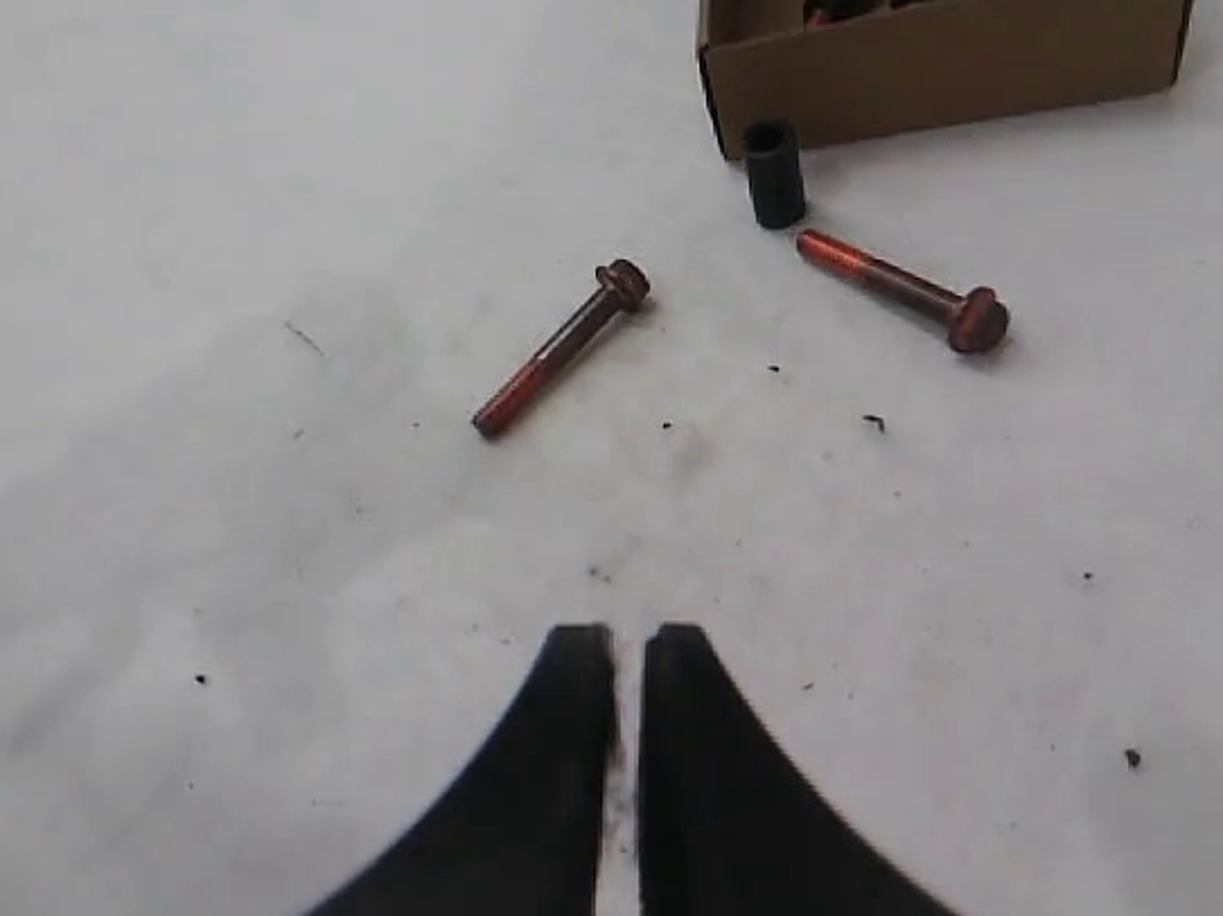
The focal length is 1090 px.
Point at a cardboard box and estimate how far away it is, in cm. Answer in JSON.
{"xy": [948, 62], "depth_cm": 36.7}
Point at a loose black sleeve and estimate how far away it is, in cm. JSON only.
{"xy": [775, 170], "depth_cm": 35.6}
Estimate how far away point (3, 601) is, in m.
0.365
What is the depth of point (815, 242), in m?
0.356
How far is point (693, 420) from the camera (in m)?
0.335
